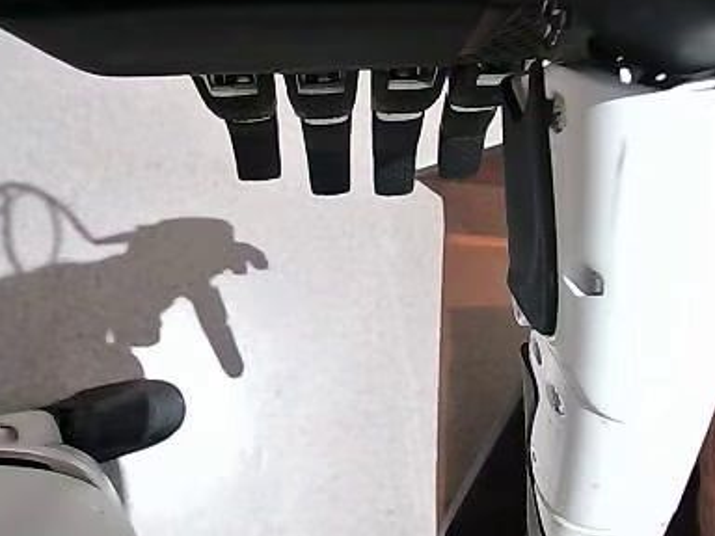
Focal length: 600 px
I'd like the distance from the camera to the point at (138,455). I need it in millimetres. 567 millimetres.
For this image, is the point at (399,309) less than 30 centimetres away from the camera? No
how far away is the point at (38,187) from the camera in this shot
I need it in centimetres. Approximately 55.4 centimetres.
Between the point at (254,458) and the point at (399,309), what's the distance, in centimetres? Close to 21.3 centimetres.
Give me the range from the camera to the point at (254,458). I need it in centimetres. That's 60.1 centimetres.
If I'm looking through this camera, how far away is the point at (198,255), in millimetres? That's 598 millimetres.
